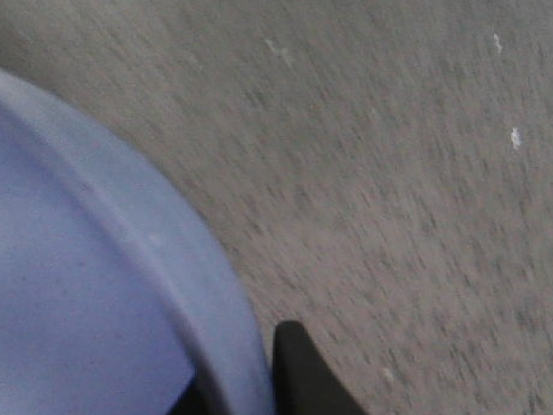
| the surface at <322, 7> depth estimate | 349 mm |
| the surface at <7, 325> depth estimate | 151 mm |
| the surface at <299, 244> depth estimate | 312 mm |
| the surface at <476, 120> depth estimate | 326 mm |
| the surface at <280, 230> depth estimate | 315 mm |
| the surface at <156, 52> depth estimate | 347 mm |
